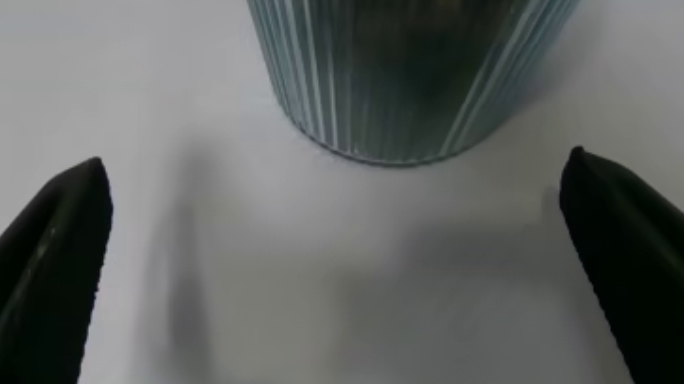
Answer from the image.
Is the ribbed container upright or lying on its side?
Upright
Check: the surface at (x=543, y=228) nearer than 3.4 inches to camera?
No.
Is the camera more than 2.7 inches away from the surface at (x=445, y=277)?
Yes.
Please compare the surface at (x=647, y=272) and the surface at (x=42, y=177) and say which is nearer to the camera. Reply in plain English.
Comparing how far the surface at (x=647, y=272) and the surface at (x=42, y=177) are from the camera, the nearer is the surface at (x=647, y=272).
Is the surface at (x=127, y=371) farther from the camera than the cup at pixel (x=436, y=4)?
Yes.
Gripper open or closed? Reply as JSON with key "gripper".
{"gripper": "open"}
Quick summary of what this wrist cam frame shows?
A ribbed, grey-blue cup-like container sits on a plain pale surface, with a dark gripper finger at each side of the frame.
